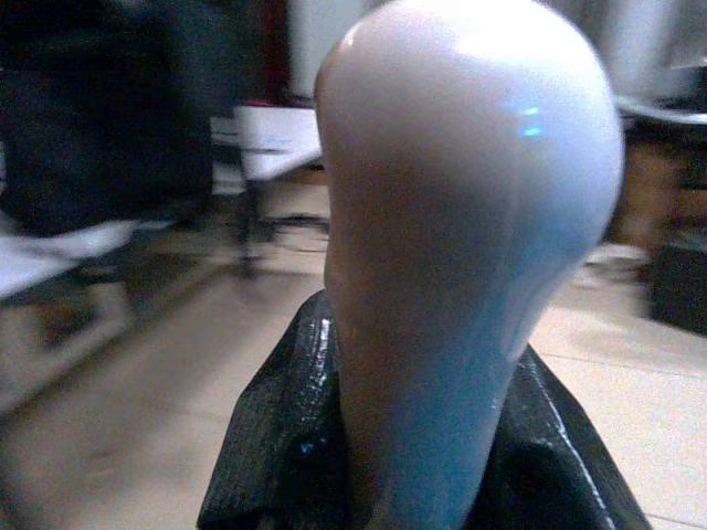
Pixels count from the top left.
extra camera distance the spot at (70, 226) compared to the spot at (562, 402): 17.7 inches
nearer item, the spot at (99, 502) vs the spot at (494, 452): the spot at (494, 452)
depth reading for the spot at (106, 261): 18.8 inches
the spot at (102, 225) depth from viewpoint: 20.9 inches
